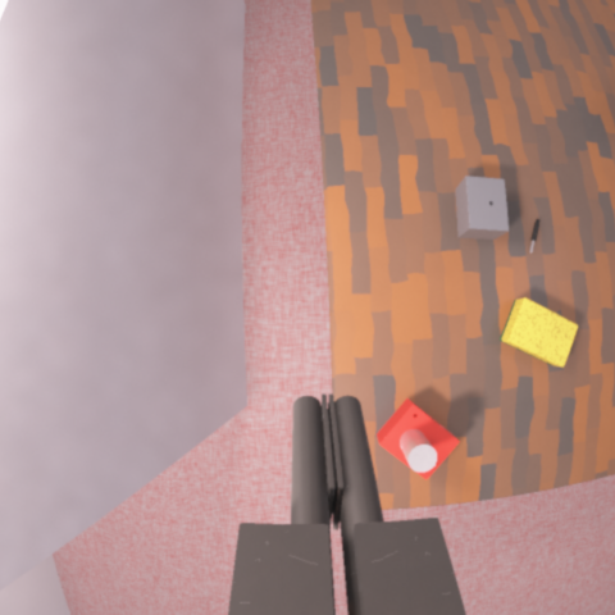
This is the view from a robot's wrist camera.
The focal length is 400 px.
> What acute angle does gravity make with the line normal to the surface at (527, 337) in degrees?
About 0°
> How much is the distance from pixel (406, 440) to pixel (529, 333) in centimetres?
About 20cm
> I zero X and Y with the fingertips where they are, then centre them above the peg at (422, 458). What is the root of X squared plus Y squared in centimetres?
About 13cm
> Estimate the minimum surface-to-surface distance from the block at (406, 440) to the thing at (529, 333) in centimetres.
About 13cm
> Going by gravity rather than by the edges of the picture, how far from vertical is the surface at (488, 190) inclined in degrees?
About 90°
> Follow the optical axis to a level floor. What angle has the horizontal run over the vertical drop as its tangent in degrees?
About 6°
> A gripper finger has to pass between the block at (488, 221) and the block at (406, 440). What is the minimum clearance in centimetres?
About 21cm
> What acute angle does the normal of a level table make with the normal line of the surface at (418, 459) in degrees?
About 0°
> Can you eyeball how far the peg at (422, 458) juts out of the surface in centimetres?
About 6cm
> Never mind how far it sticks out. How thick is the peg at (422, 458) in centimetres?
About 3cm
